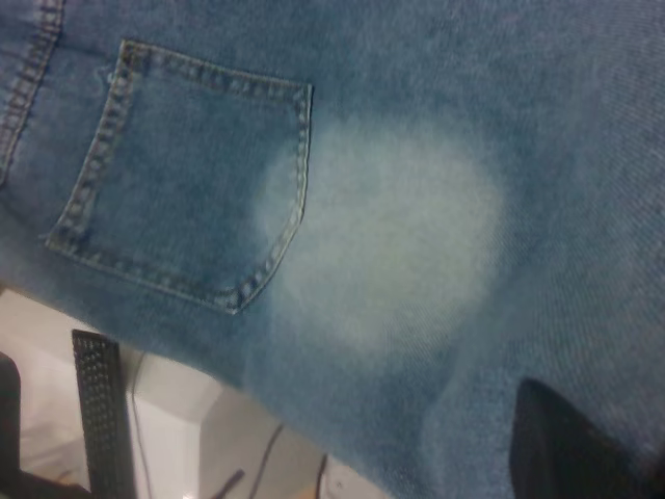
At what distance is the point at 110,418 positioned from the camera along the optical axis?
1.17 metres

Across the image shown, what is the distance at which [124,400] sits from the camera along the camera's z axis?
1175mm

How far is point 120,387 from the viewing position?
116.4 centimetres

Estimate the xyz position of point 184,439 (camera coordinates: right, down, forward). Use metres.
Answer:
(-0.242, 0.313, 1.081)

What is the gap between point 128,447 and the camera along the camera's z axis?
46.03 inches

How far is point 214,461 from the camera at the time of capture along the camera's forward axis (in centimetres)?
109.9

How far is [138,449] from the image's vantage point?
1.16 m

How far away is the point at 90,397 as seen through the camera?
116.2cm

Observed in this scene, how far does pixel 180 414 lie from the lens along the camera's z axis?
109.0 cm

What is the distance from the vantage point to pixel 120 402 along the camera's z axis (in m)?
1.17
